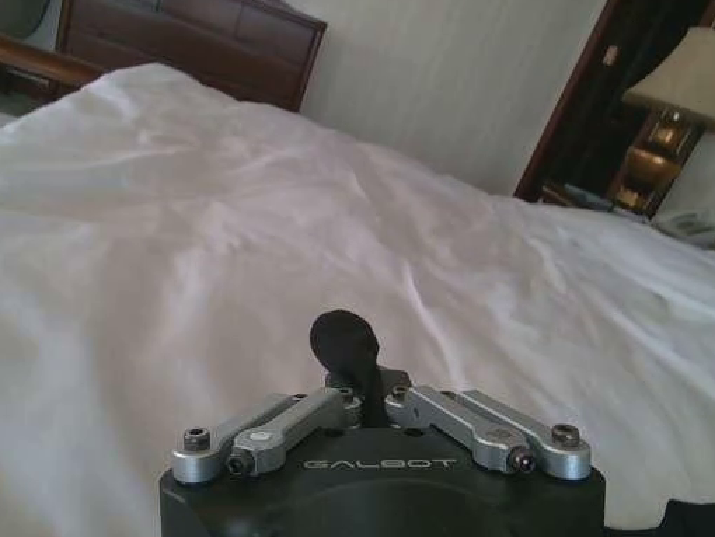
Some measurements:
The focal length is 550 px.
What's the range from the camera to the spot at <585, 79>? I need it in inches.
126.4 in.
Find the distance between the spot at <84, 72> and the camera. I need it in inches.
46.7 in.
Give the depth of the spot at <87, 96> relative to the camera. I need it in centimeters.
77.3 cm.
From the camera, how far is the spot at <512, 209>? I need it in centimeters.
133.5 cm.
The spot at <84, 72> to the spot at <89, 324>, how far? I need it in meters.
1.091 m.
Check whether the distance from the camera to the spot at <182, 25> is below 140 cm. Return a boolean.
False
